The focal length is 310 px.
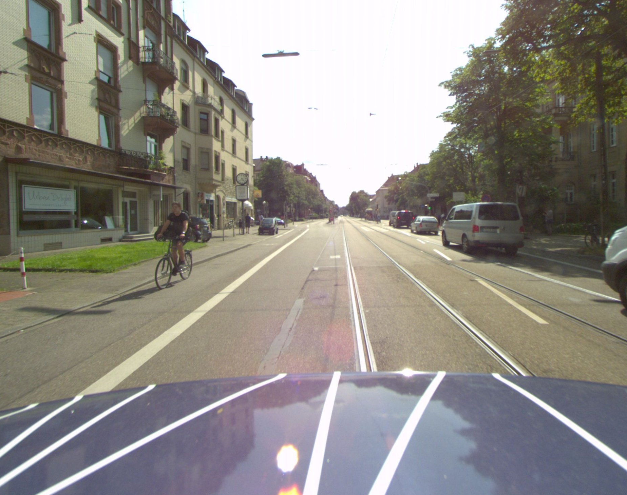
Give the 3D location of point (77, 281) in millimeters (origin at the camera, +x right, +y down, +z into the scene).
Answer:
(-6015, 839, 8641)

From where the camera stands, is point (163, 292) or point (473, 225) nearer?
point (163, 292)

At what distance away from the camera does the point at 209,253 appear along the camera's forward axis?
14.5 m

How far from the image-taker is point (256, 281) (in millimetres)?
8340

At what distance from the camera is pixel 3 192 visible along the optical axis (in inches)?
477

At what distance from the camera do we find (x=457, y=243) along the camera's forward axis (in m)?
12.3

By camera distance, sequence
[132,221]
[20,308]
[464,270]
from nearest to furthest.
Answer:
1. [20,308]
2. [464,270]
3. [132,221]

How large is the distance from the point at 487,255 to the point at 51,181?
1846 cm

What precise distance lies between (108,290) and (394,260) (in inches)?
327

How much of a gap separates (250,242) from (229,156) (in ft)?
55.8

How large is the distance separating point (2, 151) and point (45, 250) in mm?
4103

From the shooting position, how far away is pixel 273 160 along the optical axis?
6059 centimetres

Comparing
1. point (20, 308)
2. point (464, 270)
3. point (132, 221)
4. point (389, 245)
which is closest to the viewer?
point (20, 308)

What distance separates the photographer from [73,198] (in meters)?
15.0

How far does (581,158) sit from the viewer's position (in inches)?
897

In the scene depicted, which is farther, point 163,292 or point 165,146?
point 165,146

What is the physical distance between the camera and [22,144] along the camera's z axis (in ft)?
41.5

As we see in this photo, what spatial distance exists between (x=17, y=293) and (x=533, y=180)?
3120 cm

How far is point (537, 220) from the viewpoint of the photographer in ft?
64.4

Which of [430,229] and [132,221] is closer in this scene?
[132,221]

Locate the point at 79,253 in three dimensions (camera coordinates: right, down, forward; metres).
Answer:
(-9.74, 0.17, 13.94)

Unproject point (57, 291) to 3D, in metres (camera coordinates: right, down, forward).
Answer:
(-5.83, 0.95, 7.76)

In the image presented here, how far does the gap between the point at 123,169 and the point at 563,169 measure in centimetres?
3151
